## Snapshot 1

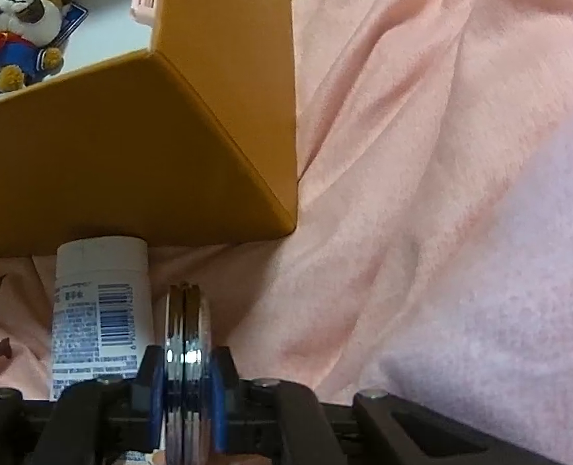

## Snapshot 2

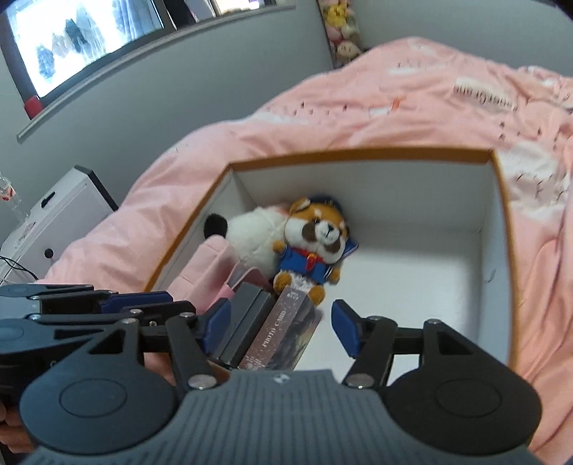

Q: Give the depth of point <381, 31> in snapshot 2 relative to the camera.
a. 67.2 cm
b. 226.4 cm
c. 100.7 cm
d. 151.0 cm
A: d. 151.0 cm
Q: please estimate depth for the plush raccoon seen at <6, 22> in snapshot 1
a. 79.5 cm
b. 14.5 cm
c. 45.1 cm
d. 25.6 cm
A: d. 25.6 cm
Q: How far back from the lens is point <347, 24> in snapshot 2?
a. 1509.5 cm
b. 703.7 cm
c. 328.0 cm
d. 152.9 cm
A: d. 152.9 cm
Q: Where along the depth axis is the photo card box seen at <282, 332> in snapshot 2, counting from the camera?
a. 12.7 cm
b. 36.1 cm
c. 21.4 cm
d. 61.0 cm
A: c. 21.4 cm
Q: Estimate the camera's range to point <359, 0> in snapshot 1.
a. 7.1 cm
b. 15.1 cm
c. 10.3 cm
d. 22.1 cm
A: d. 22.1 cm
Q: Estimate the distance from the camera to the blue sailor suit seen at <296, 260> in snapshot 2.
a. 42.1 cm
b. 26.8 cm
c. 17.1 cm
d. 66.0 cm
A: b. 26.8 cm
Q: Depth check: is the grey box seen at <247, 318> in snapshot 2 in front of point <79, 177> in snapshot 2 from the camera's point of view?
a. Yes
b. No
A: a. Yes
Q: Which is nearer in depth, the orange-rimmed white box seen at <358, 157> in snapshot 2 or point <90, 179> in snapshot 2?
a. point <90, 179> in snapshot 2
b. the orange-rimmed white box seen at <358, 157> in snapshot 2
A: b. the orange-rimmed white box seen at <358, 157> in snapshot 2
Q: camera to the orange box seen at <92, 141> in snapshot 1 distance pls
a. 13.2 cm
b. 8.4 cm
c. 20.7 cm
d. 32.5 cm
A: a. 13.2 cm
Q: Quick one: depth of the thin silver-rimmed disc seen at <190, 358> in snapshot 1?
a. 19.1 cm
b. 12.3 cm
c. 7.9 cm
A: b. 12.3 cm
